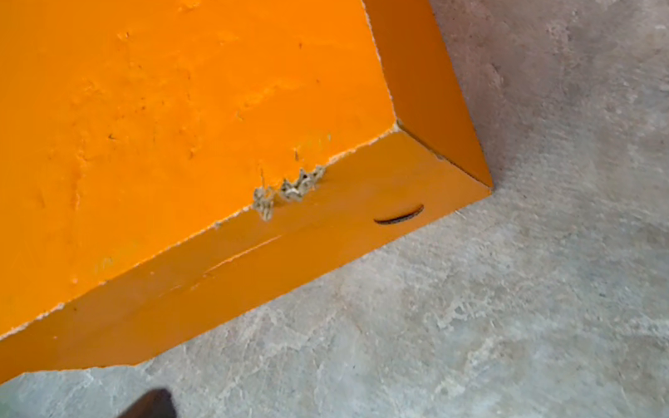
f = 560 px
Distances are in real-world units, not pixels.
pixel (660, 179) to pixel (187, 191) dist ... 21 centimeters.
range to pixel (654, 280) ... 24 centimeters.
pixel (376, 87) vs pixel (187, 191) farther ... Pixel (187, 191).
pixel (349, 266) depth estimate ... 33 centimeters.
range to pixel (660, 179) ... 24 centimeters.
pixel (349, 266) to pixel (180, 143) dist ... 12 centimeters.
